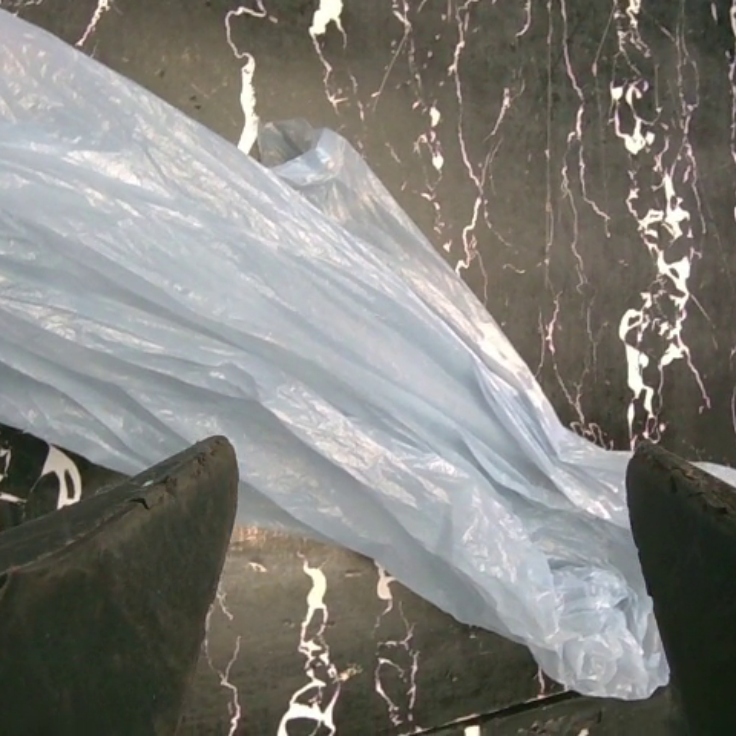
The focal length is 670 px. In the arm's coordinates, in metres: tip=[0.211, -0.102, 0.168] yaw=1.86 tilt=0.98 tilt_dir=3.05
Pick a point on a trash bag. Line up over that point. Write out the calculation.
Trash bag: at (152, 295)
Where the gripper would land: (302, 425)
Error right in the picture ≈ -0.049 m
Error up in the picture ≈ 0.043 m
Picture right, in the arm's axes = (cos(yaw), sin(yaw)) = (cos(1.86), sin(1.86)) = (-0.285, 0.958)
Picture up, in the arm's axes = (-sin(yaw), cos(yaw)) = (-0.958, -0.285)
Move = error right × picture right + error up × picture up = -0.049 × (-0.285, 0.958) + 0.043 × (-0.958, -0.285) = (-0.027, -0.059) m
Target = tip + move = (0.211, -0.102) + (-0.027, -0.059) = (0.184, -0.161) m
Length of the move = √((-0.027)² + (-0.059)²) = 0.065 m
Lined up before the move (within 0.02 m)? 0.065 ≥ 0.02, so no
